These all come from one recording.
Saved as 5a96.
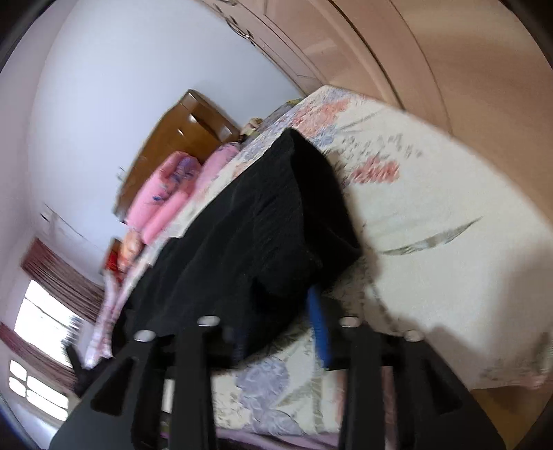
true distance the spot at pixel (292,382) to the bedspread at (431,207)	13.8 cm
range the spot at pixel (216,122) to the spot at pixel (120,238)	228.1 cm
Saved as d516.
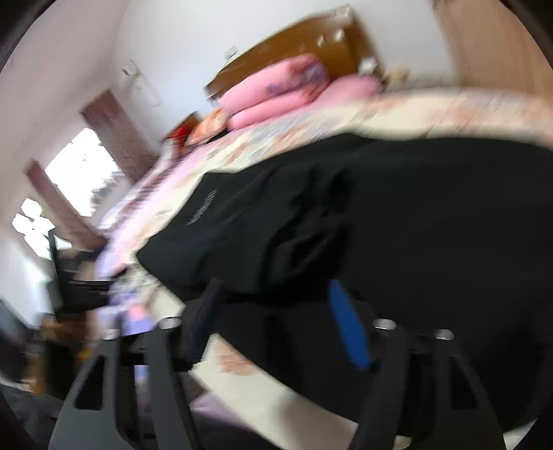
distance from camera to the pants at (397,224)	14.4 cm
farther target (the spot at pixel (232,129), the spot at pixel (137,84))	The spot at pixel (137,84)
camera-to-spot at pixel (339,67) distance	115.7 cm
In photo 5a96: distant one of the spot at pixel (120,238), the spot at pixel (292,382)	The spot at pixel (120,238)
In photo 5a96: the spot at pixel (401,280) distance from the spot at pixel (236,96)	179.9 cm
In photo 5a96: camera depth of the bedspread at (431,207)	10.6 cm
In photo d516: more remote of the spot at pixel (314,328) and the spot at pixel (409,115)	The spot at pixel (409,115)
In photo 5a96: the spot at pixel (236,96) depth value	146.7 cm
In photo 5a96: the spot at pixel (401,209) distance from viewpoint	12.4 cm
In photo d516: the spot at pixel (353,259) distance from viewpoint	14.7 cm
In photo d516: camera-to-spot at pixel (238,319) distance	16.5 cm
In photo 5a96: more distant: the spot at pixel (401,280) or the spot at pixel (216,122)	The spot at pixel (216,122)
